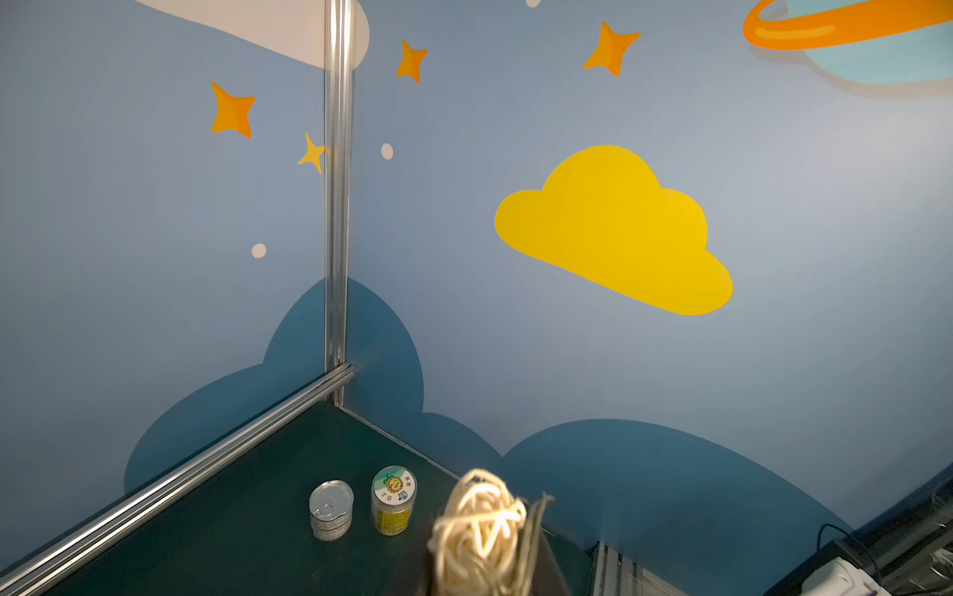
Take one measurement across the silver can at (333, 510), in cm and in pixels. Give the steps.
Actual size ≈ 6.9 cm
Opposite edges: (309, 510), (351, 510)
Size in pixels = 351 − 309 = 42 px
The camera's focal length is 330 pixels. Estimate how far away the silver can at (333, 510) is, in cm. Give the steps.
Depth = focal length × actual size ÷ size in pixels = 330 × 6.9 ÷ 42 = 54.2 cm
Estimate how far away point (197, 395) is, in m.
0.565
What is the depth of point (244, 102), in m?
0.462
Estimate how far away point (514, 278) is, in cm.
56.9
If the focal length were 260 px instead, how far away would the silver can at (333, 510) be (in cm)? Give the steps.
Depth = focal length × actual size ÷ size in pixels = 260 × 6.9 ÷ 42 = 42.7 cm
